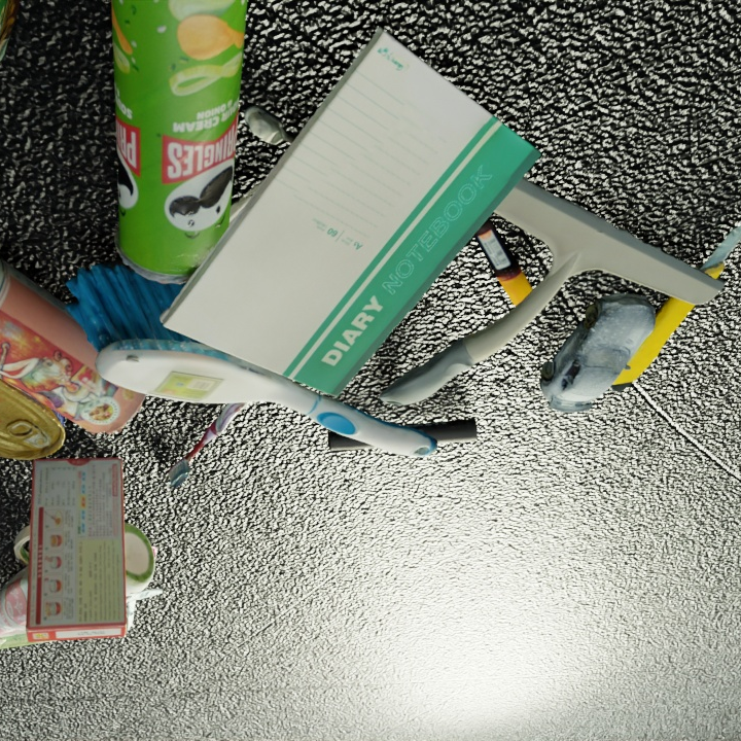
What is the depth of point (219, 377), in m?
0.649
